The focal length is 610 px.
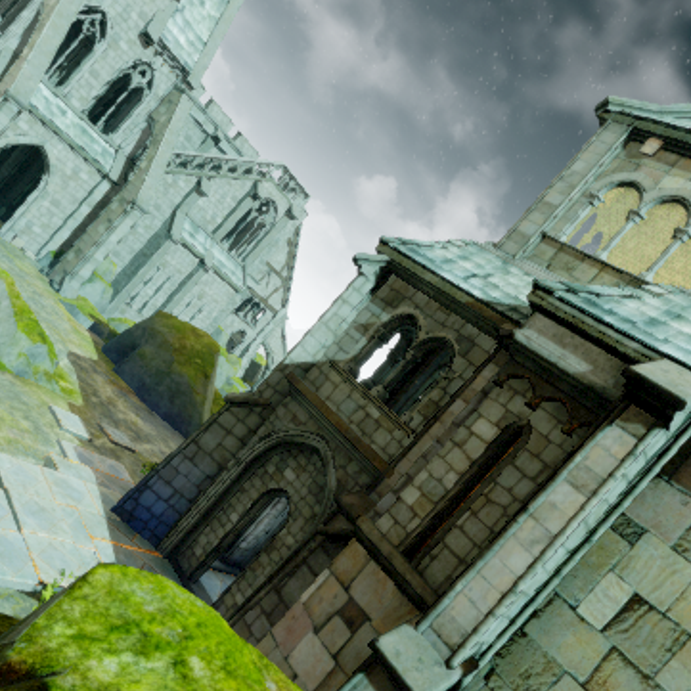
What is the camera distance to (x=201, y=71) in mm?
32335

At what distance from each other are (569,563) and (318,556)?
12.7ft

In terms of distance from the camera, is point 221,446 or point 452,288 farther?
point 221,446

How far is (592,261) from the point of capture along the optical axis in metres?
12.8

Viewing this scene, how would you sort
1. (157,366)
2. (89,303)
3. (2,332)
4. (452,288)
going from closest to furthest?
(452,288)
(2,332)
(157,366)
(89,303)

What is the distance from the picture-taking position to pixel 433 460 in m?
8.95

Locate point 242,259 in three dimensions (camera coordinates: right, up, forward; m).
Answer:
(-7.07, 5.77, 41.14)

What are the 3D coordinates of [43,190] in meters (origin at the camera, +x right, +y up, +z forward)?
(-15.08, 7.68, 29.73)

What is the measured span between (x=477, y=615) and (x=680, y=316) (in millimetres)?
4899

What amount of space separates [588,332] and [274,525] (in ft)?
32.6

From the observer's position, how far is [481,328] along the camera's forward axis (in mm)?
11914

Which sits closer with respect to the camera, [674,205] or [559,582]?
[559,582]

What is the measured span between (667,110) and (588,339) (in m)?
8.46

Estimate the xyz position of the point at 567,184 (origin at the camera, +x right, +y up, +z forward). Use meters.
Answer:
(4.79, 3.48, 13.75)

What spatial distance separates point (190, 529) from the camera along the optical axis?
518 inches

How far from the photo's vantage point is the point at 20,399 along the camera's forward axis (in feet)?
49.1

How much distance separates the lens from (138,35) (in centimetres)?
2969

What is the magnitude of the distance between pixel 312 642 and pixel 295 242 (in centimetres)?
4107

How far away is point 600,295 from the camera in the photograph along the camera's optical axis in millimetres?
8884

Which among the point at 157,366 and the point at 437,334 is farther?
the point at 157,366

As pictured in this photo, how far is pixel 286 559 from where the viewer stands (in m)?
10.9

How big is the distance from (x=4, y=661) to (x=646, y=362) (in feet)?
23.3

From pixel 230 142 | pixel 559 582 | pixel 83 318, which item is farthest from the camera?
pixel 230 142
